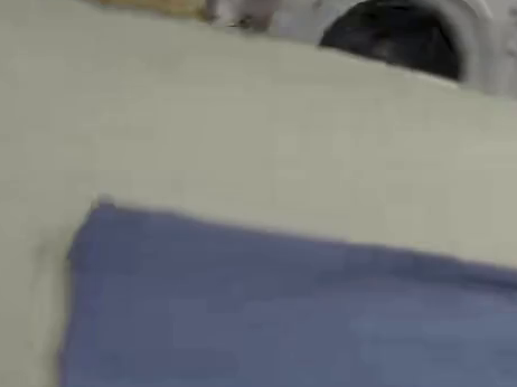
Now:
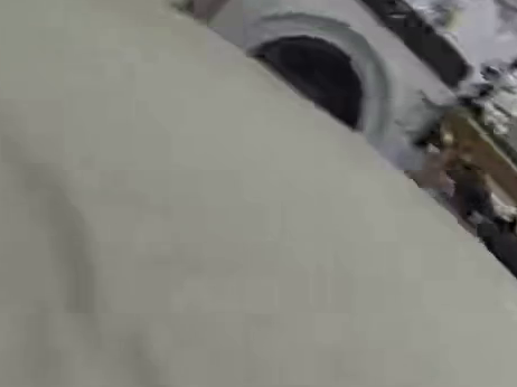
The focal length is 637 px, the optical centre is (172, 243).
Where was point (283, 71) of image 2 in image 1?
[362, 46]
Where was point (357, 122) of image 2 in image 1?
[460, 67]
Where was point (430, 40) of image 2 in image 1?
out of view
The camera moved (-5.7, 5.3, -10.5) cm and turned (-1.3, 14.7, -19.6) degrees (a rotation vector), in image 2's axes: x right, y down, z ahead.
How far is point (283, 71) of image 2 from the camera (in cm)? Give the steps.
Match in image 1: (362, 46)
Lens distortion: too large to triangulate
Estimated depth: about 146.8 cm
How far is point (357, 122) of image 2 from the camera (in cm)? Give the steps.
Match in image 1: (460, 67)
Lens distortion: too large to triangulate
Estimated depth: about 153.8 cm
